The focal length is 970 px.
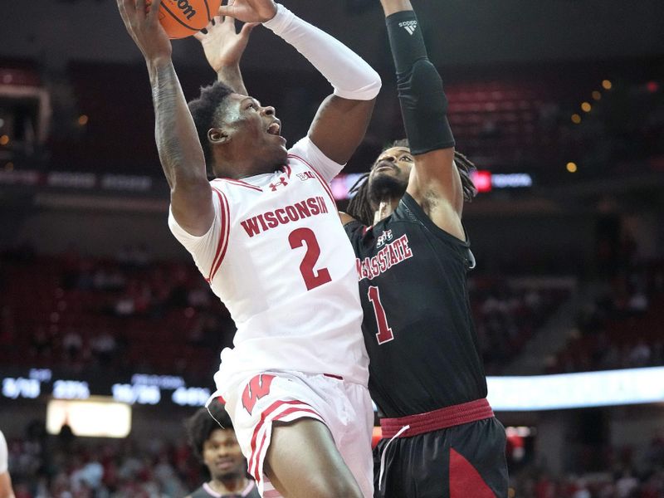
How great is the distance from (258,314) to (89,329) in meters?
16.2

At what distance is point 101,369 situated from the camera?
693 inches

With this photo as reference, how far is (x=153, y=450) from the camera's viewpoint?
17375 mm

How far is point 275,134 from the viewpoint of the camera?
13.1ft

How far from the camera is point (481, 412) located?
12.1 ft

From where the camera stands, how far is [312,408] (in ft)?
10.8

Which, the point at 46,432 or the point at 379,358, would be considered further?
the point at 46,432

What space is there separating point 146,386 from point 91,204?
643 cm

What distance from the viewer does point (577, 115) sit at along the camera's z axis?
70.3 ft

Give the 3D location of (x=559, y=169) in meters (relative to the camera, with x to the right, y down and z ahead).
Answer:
(4.73, -1.65, 20.12)

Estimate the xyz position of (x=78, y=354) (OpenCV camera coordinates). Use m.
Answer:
(-4.77, 1.99, 18.25)

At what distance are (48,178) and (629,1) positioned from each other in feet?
44.9

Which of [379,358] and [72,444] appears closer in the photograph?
[379,358]

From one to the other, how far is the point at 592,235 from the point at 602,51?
4338mm

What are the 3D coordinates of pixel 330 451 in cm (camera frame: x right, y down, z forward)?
(0, 65, 312)

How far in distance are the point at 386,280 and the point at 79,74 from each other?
20177 millimetres

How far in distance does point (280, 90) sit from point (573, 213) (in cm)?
738

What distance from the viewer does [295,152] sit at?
164 inches

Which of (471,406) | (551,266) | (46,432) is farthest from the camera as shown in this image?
(551,266)

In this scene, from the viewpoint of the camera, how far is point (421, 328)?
146 inches

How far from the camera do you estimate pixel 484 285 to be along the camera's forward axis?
2073 centimetres

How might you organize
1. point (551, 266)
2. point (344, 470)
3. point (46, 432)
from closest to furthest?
point (344, 470)
point (46, 432)
point (551, 266)
